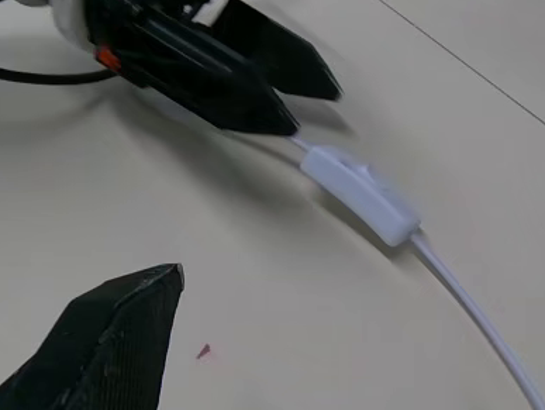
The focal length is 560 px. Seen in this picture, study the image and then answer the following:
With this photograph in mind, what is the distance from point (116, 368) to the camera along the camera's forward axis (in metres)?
0.072

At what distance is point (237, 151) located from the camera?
290 millimetres

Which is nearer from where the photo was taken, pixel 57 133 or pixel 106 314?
pixel 106 314

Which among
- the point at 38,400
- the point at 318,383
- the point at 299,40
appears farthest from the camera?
the point at 299,40

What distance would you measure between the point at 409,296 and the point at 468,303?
0.025m

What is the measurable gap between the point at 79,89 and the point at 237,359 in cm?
18.9

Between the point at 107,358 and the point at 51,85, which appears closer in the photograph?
the point at 107,358

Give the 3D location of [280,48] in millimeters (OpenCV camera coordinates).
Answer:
(5, -77, 277)

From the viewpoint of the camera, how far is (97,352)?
6.8cm

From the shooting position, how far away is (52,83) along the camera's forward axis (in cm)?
31.7

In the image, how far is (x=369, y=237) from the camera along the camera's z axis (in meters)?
0.253

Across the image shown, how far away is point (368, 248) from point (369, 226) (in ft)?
0.045

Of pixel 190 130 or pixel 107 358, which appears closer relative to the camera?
pixel 107 358

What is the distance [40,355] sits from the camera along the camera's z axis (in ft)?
0.224

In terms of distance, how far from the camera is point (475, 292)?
233mm

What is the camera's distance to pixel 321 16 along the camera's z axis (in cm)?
38.0

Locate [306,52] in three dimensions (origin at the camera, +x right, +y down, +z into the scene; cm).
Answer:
(1.7, -7.4, 27.3)

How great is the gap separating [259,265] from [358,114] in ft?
0.380

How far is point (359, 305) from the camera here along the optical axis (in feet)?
0.753

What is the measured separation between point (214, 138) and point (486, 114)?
0.157 m

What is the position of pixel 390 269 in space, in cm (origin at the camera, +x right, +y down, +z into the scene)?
(5.2, 2.9, 24.1)

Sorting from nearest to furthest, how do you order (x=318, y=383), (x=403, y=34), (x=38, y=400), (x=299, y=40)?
(x=38, y=400) < (x=318, y=383) < (x=299, y=40) < (x=403, y=34)

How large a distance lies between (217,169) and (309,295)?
85 mm
